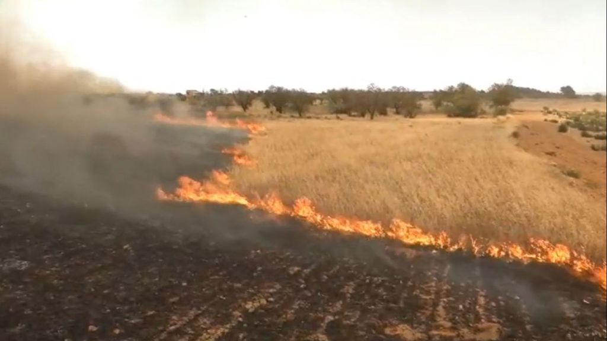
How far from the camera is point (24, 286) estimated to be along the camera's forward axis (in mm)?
10953

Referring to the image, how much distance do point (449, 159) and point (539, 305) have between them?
19423 millimetres

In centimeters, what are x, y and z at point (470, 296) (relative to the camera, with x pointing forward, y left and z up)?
(1438, -436, -328)

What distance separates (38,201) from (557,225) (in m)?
19.0

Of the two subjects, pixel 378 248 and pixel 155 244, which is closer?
pixel 155 244

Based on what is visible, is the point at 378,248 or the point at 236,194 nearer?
the point at 378,248

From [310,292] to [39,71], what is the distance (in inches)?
694

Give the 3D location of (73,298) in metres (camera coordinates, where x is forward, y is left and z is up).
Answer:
(10.86, 4.52, -2.51)

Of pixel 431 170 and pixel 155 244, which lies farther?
pixel 431 170

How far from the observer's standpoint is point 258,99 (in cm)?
6381

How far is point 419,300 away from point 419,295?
1.42 ft

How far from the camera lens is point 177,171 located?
27078mm

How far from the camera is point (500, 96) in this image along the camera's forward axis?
73188mm

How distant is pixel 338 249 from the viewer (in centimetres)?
1741

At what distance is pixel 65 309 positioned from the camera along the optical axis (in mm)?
10273

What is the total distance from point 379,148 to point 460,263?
20.0 meters

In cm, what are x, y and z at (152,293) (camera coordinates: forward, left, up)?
(1170, 320, -262)

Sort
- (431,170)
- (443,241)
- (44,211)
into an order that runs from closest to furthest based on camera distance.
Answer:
(44,211)
(443,241)
(431,170)

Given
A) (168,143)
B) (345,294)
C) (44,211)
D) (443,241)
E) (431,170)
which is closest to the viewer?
(345,294)

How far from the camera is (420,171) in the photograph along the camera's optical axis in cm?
2975

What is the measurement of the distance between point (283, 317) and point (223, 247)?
196 inches

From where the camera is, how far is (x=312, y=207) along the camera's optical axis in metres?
22.9

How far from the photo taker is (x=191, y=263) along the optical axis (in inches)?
555
